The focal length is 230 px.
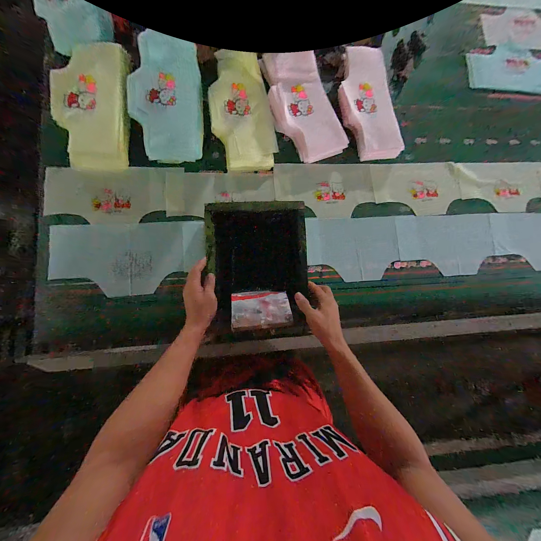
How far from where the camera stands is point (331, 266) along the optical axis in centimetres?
57.6

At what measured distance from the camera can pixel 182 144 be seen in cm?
55.0

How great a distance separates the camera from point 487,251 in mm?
624

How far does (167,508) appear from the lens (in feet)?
0.627

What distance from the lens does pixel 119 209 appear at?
53.5cm

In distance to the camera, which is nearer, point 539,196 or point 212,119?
point 212,119

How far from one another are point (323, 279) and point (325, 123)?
0.393m

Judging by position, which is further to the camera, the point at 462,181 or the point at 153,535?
the point at 462,181

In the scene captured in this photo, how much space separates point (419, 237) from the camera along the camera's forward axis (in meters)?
0.610

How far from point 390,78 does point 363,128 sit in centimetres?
24.3

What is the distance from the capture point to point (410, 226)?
2.006ft

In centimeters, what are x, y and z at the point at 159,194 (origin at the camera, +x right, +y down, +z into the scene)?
(-26.7, -18.2, 54.9)

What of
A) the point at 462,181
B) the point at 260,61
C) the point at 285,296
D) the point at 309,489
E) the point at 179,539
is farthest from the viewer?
the point at 462,181

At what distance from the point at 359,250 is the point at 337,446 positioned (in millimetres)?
433

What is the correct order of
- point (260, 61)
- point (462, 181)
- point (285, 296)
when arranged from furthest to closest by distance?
point (462, 181) → point (260, 61) → point (285, 296)

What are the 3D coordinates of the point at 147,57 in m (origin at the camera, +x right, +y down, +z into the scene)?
(-0.291, -0.503, 0.540)

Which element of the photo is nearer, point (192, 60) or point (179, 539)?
point (179, 539)

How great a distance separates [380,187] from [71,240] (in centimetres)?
77.0

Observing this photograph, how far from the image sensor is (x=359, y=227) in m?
0.601

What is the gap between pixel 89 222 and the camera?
0.519 metres

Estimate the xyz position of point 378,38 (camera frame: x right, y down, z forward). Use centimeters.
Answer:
(31.9, -68.6, 67.4)

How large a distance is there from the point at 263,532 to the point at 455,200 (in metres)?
0.805

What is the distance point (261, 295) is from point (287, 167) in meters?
0.336
